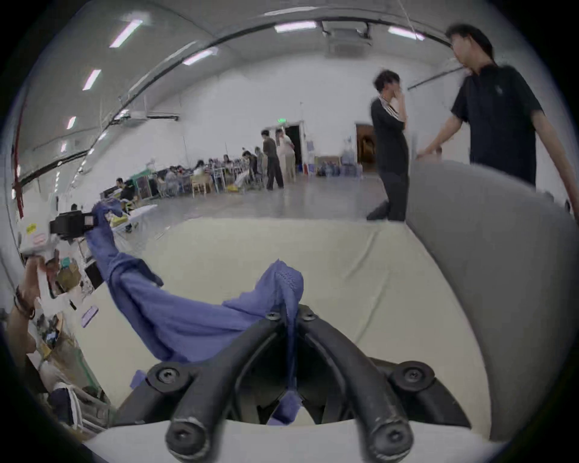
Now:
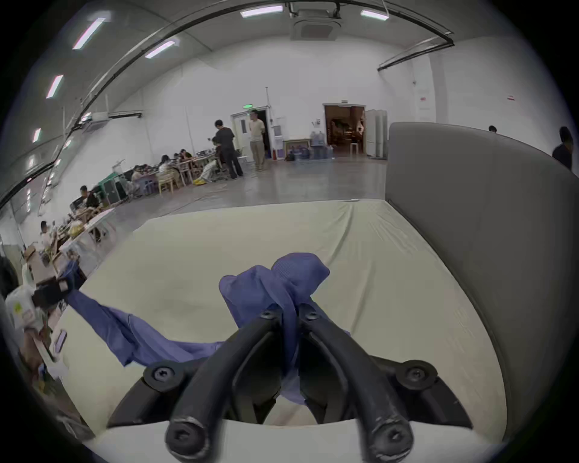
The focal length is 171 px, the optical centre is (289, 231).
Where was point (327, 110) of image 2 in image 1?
[358, 128]
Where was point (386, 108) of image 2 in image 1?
[416, 129]
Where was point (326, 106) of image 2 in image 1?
[357, 124]
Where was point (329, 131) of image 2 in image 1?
[359, 149]
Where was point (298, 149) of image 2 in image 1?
[329, 165]
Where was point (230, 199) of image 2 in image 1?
[262, 209]
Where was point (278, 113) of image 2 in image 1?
[311, 129]
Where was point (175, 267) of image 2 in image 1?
[220, 264]
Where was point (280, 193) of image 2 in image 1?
[309, 207]
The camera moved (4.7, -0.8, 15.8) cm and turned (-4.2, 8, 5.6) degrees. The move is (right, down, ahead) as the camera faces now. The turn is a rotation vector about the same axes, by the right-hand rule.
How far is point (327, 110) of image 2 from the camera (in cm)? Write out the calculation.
Same point in image 1: (358, 128)
Lens distortion: too large to triangulate
Depth ≈ 538.6 cm
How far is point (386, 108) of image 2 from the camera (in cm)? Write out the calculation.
Same point in image 1: (416, 129)
Lens distortion: too large to triangulate
Depth ≈ 491.0 cm
